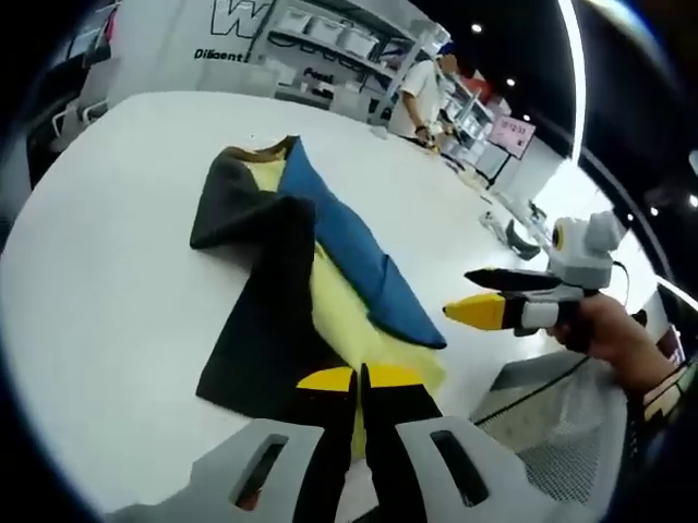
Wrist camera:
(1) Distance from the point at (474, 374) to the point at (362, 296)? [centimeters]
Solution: about 16.8 cm
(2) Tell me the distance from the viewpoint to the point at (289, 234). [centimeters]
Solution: about 17.5 cm
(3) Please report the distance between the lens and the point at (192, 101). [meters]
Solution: about 0.473 m
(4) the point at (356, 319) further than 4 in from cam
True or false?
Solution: true
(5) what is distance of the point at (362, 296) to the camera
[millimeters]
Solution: about 230 mm
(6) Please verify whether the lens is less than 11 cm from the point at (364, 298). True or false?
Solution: false
